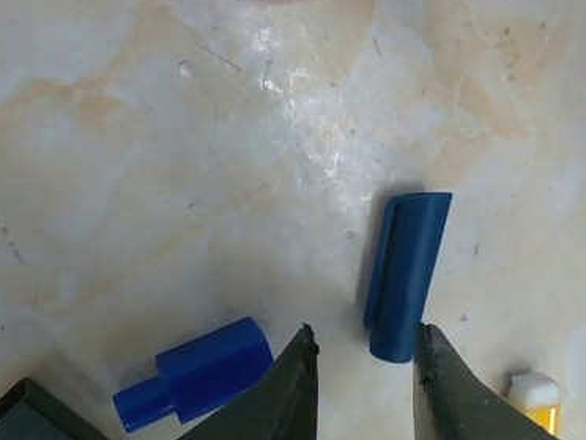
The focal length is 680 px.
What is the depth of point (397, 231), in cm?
15.9
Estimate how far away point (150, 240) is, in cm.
14.2
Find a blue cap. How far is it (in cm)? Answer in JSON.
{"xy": [416, 210], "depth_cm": 15.8}
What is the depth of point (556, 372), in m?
0.20
